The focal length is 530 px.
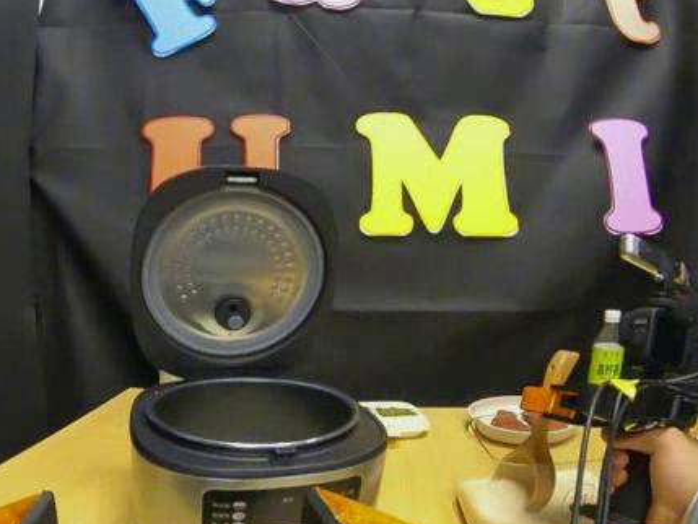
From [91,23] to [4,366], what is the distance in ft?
3.16

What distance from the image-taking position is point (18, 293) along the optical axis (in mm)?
921

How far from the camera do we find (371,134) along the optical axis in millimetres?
1056

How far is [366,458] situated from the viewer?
380 mm

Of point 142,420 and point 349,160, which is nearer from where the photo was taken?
point 142,420

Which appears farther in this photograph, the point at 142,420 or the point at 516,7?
the point at 516,7

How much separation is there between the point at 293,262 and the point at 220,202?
9.7 centimetres

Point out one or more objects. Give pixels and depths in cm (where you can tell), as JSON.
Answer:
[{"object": "rice cooker", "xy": [257, 475], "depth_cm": 33.8}, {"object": "clear tray", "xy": [505, 506]}]

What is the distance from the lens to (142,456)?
343mm

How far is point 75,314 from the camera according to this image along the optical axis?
97.7cm

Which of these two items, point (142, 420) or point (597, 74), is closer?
point (142, 420)

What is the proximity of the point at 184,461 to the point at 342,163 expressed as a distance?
0.83m

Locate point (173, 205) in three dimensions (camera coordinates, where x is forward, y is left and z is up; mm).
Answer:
(467, 164, 61)

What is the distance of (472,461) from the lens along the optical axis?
2.203 ft

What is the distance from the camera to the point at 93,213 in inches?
38.70

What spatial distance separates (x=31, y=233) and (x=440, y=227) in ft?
2.85

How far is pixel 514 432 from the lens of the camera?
0.73 meters

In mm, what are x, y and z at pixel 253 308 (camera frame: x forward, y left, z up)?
(509, 95, -53)
